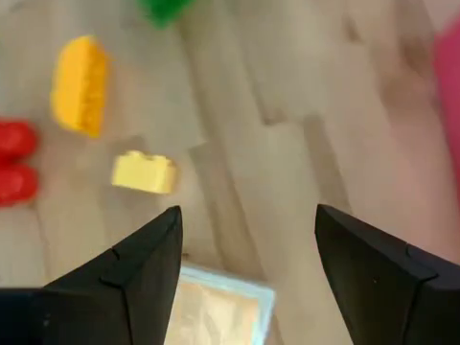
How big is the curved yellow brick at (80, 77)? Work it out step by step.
Actual size ~ 6.3 cm
Opposite edges: (73, 130), (86, 35)
Apparent size = sqrt((86 - 73)**2 + (130 - 35)**2) = 96 px
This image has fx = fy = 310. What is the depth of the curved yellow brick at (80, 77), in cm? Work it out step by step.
Depth = focal length * actual size / apparent size = 310 * 6.3 / 96 = 20.3 cm
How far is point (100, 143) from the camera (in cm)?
23.0
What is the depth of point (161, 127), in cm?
23.0
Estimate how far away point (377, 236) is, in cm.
8.0
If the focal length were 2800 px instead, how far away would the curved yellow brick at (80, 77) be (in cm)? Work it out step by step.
Depth = focal length * actual size / apparent size = 2800 * 6.3 / 96 = 183.8 cm
